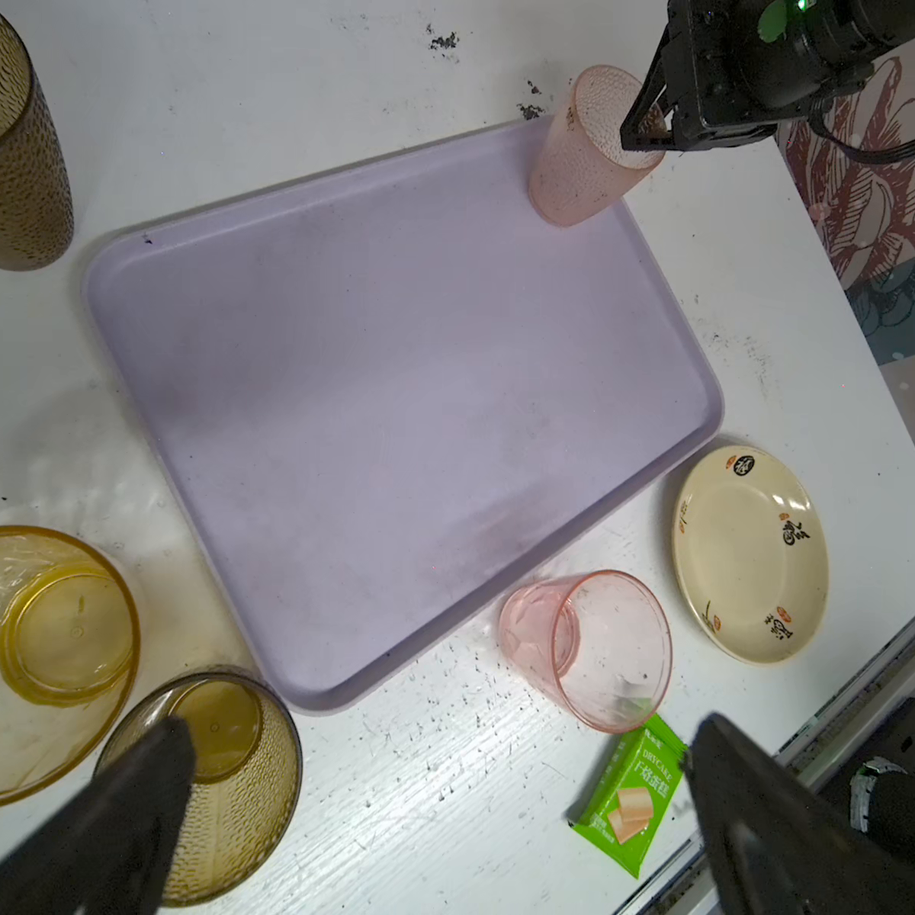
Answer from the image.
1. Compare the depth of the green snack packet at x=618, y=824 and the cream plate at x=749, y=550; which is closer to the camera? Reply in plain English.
Checking the green snack packet at x=618, y=824 against the cream plate at x=749, y=550, the one with less depth is the green snack packet.
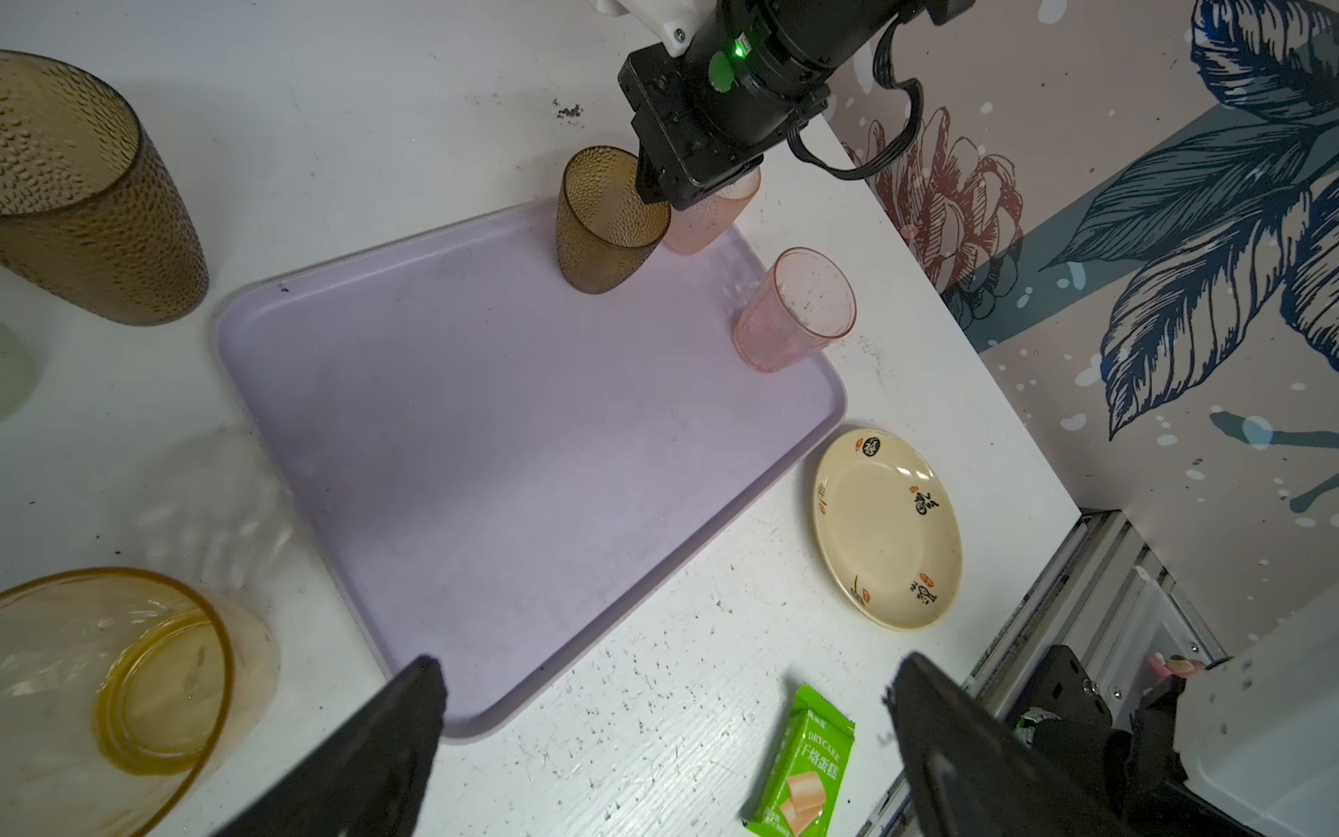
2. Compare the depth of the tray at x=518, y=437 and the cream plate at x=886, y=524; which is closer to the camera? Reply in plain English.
Checking the tray at x=518, y=437 against the cream plate at x=886, y=524, the one with less depth is the tray.
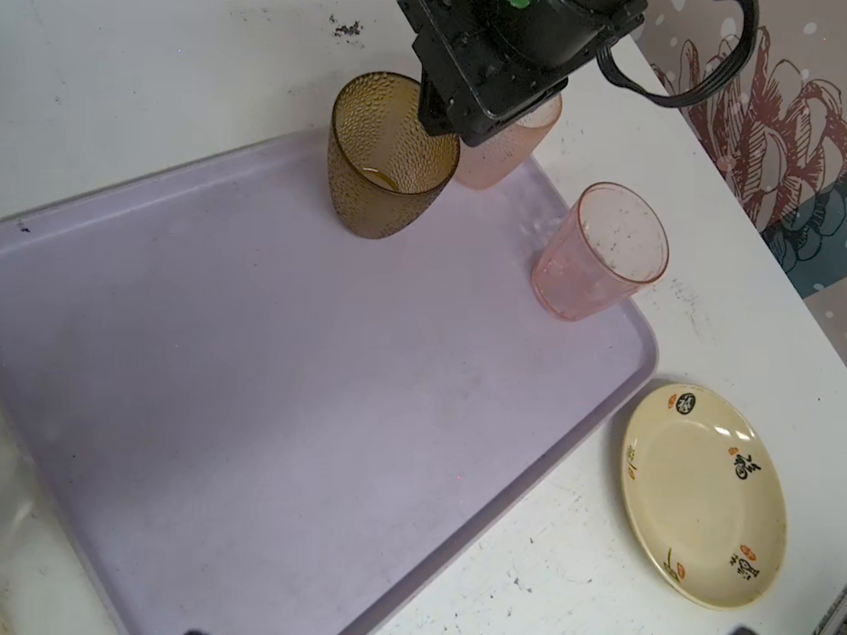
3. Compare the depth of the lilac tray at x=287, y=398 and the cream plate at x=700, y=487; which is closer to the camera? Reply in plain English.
Checking the lilac tray at x=287, y=398 against the cream plate at x=700, y=487, the one with less depth is the lilac tray.
